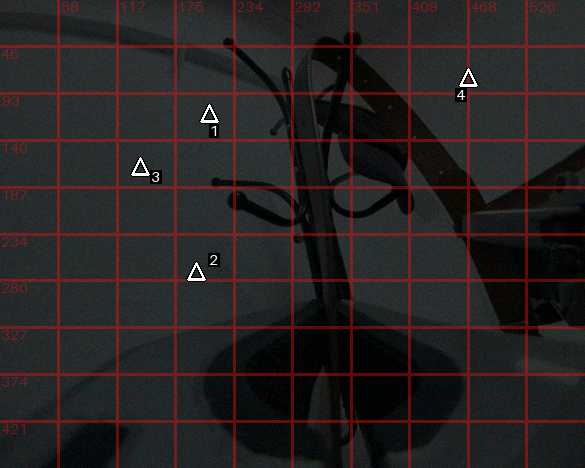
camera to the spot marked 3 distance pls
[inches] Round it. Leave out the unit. 18
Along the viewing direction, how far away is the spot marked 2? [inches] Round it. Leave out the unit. 18
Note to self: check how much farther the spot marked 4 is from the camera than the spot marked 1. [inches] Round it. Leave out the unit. 12
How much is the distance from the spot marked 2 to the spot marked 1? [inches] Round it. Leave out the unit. 20
